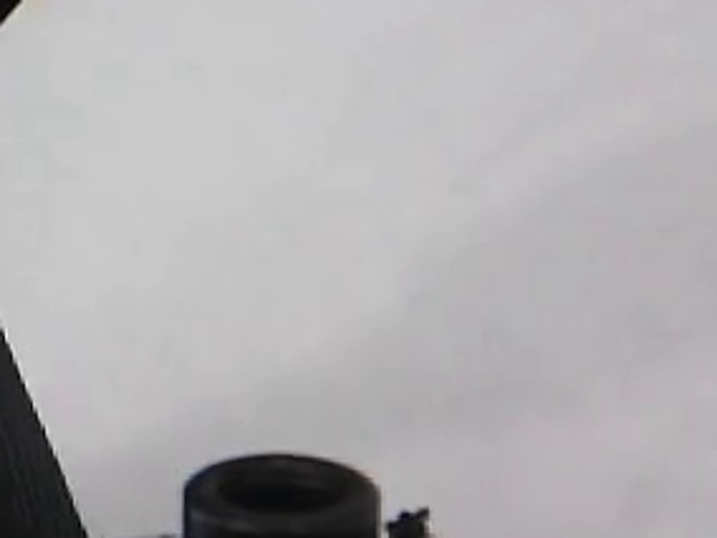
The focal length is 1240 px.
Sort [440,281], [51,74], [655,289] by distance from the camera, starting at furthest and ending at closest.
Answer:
[51,74], [440,281], [655,289]

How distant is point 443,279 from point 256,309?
7.4 cm

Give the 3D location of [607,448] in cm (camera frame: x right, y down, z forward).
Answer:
(6.8, 4.9, 34.8)

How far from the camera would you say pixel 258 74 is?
1.645ft

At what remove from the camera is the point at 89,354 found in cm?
47.6

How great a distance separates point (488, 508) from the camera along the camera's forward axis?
35.8cm

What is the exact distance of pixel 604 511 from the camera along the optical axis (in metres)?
0.340

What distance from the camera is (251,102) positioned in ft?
1.628

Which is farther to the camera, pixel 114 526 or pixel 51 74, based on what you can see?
pixel 51 74

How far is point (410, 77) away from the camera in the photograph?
17.93 inches

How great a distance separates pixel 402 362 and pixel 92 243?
17.1cm

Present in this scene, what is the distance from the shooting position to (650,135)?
0.388 m

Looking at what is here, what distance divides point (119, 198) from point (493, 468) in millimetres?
221

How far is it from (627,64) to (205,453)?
18.9 cm

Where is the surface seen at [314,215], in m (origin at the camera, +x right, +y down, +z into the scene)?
(-0.016, -0.019, 0.448)

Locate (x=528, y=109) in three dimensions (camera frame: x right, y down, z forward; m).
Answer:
(0.056, -0.053, 0.418)

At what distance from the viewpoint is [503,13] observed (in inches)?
17.47

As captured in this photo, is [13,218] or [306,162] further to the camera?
[13,218]

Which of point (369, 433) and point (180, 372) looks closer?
point (369, 433)

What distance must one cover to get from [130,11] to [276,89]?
120 millimetres

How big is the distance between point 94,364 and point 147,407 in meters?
0.038

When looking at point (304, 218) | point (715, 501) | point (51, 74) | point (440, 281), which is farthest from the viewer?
point (51, 74)

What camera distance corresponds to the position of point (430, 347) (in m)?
0.395
